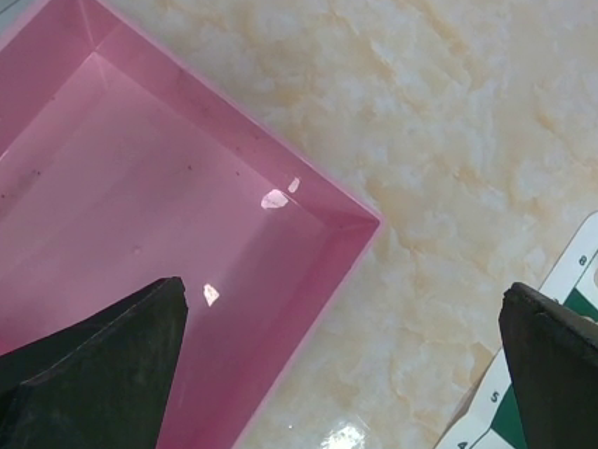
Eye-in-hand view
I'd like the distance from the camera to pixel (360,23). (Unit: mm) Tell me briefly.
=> Pixel (360,23) is at a depth of 331 mm.
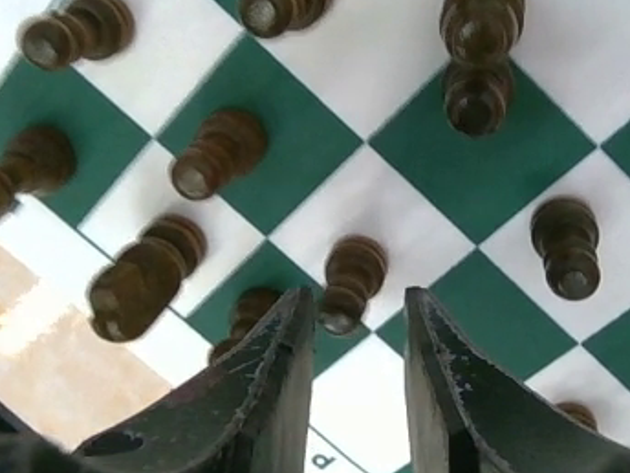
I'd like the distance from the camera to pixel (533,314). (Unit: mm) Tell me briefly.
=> Pixel (533,314) is at a depth of 176 mm.
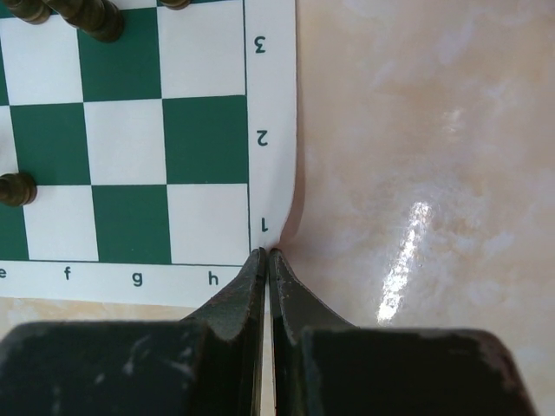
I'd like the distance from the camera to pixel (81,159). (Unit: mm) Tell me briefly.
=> Pixel (81,159) is at a depth of 154 mm.
